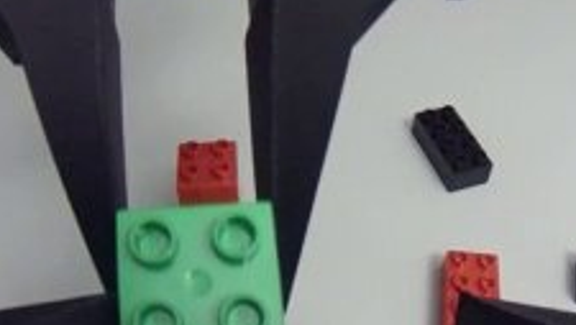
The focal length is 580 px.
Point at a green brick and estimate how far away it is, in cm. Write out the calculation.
Pixel: (198, 262)
Edges: (118, 289), (278, 279)
Size in the image = √((278 − 118)² + (289 − 279)²) = 160 px
Physical size ≈ 2.9 cm
Distance = focal length × physical size / size in the image = 580 × 2.9 / 160 = 10.5 cm
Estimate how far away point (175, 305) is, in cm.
9.9
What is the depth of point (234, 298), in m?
0.10
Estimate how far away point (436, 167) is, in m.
0.40
